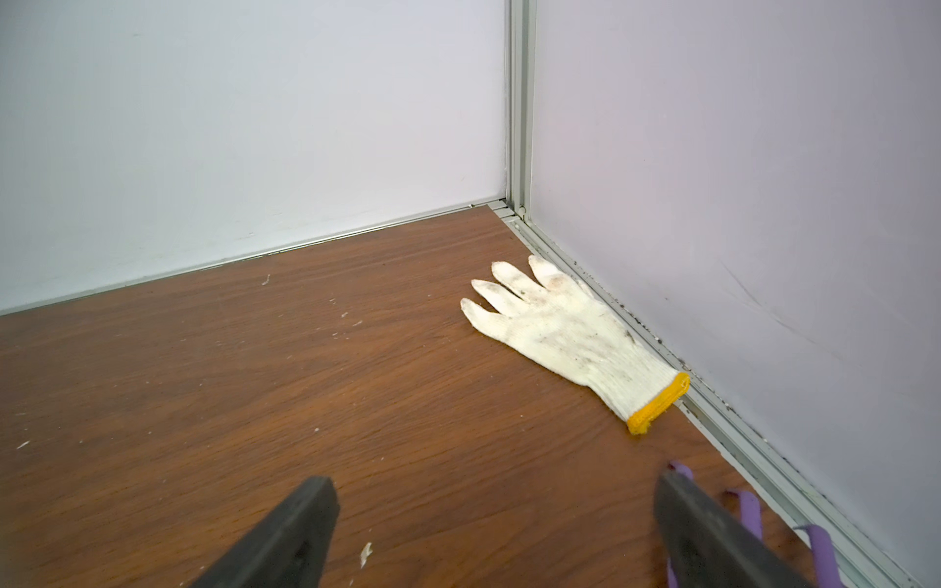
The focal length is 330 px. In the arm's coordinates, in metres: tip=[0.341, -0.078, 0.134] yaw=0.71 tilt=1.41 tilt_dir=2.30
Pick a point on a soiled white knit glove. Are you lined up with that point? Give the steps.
Soiled white knit glove: pixel (565, 331)
Spot straight below the gripper: below the image
Error right in the image: about 0.072 m
Error up in the image: about 0.188 m
Image right, in the arm's axes = (cos(yaw), sin(yaw)) = (cos(0.71), sin(0.71)) = (0.758, 0.652)
Image up, in the arm's axes = (-sin(yaw), cos(yaw)) = (-0.652, 0.758)
Move = error right * image right + error up * image up = 0.072 * (0.758, 0.652) + 0.188 * (-0.652, 0.758) = (-0.068, 0.189) m
Target = tip + move = (0.341, -0.078) + (-0.068, 0.189) = (0.273, 0.111) m
Length of the move = sqrt((-0.068)^2 + 0.189^2) = 0.201 m
Lined up (within 0.02 m)? 0.201 >= 0.02, so no
